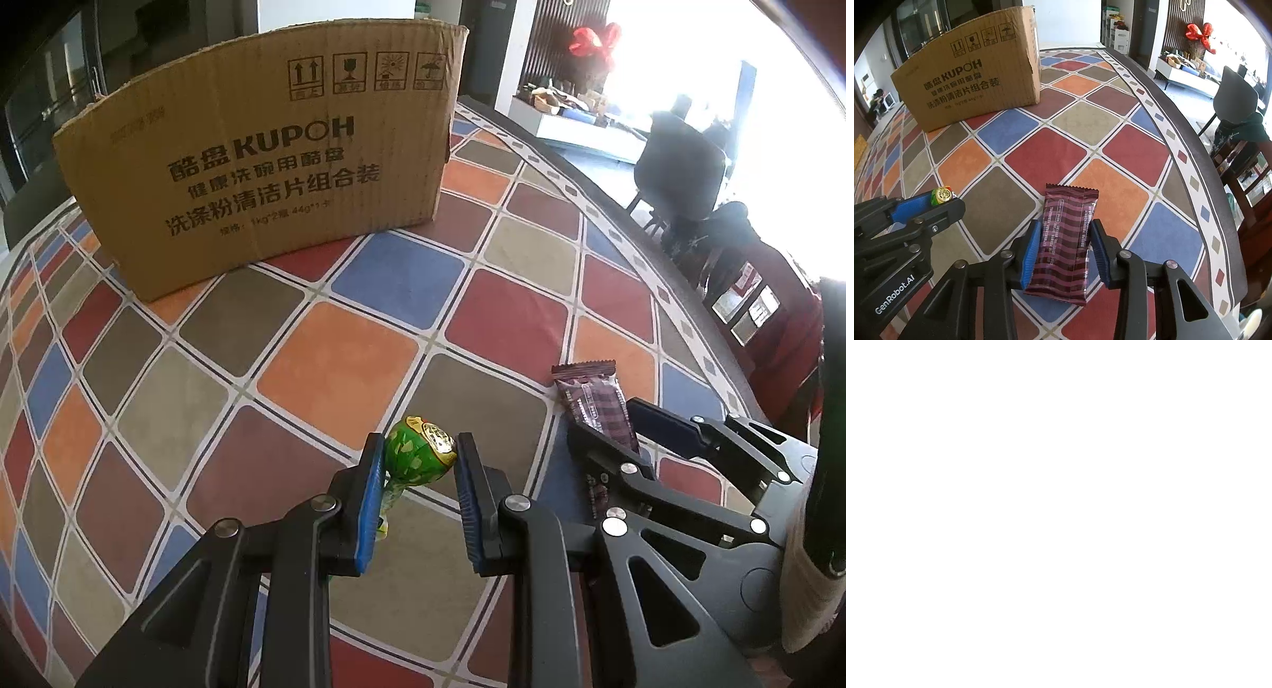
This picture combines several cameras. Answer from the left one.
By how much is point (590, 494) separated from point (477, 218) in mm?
210

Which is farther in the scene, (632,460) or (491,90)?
(491,90)

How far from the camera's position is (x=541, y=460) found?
0.486ft

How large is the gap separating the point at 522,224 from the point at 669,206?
1197 millimetres

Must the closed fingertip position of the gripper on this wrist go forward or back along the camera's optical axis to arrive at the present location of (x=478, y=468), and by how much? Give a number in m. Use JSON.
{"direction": "back", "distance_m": 0.037}

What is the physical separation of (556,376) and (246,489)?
0.17 meters

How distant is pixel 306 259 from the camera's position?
201 millimetres

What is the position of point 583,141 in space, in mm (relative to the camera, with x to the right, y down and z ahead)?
(1225, -1636, 1804)

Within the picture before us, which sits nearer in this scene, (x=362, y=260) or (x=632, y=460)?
(x=632, y=460)

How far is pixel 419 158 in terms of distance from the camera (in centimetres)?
17.2

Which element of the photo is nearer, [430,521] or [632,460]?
[632,460]

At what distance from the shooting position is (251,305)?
0.590ft

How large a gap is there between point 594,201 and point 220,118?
1.135 ft

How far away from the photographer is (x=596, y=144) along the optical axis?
1.84m

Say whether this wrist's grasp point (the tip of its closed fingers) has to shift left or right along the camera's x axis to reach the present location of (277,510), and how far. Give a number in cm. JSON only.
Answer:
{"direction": "left", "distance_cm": 6.4}

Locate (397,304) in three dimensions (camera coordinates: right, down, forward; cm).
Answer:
(-1.3, -3.2, 18.8)

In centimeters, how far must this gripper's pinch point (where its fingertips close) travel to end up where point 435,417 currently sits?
2.7

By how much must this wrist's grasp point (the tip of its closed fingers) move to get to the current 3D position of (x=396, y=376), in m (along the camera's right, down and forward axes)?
(-0.011, -0.026, 0.034)

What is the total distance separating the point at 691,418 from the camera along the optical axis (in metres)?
0.12

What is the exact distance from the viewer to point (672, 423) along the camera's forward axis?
125 mm

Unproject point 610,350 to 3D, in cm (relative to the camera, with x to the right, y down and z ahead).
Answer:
(12.4, -0.6, 18.6)

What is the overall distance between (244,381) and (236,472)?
0.159 ft

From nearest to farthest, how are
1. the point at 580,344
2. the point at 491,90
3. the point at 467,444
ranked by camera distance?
the point at 467,444 < the point at 580,344 < the point at 491,90

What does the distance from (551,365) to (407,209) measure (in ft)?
0.45

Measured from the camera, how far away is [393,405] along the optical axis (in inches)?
6.15

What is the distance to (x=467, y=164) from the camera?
28.9 centimetres

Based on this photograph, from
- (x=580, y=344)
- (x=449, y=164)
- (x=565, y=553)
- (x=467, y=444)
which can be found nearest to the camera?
(x=565, y=553)
